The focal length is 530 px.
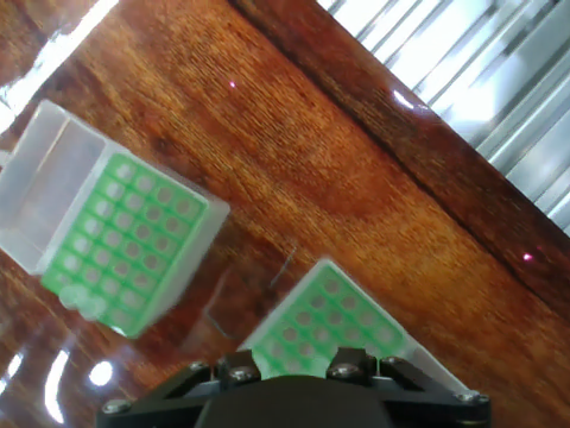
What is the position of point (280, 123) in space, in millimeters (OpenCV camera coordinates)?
(-4, -94, 554)

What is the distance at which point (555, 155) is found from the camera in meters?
0.534

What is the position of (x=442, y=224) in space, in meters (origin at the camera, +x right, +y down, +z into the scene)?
(0.160, 0.010, 0.541)

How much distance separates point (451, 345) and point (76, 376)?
0.388 metres

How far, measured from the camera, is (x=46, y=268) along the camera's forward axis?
44.2 cm

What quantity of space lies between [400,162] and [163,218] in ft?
0.822

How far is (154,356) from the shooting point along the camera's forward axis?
0.564 meters

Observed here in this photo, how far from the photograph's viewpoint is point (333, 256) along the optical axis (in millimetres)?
550

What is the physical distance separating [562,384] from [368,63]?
0.377 m

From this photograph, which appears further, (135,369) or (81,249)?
(135,369)

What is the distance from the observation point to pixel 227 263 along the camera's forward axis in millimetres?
559

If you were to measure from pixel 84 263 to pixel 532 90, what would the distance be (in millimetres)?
452

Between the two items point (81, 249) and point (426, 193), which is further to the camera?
point (426, 193)

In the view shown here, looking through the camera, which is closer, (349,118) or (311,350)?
(311,350)

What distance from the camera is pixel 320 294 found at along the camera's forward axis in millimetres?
418

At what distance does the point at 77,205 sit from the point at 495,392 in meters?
0.433

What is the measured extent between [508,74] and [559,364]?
11.65 inches

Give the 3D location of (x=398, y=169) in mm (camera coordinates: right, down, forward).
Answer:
(116, -46, 544)

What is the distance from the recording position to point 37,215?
0.512 metres

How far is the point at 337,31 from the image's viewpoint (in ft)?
1.801

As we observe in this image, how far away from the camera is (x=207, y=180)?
0.560m
